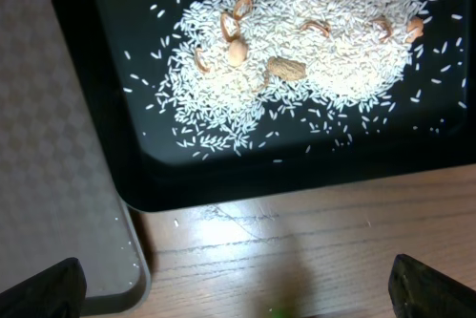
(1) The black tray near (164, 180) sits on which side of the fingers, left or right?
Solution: Left
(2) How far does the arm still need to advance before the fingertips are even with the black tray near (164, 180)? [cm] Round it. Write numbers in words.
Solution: Sixteen centimetres
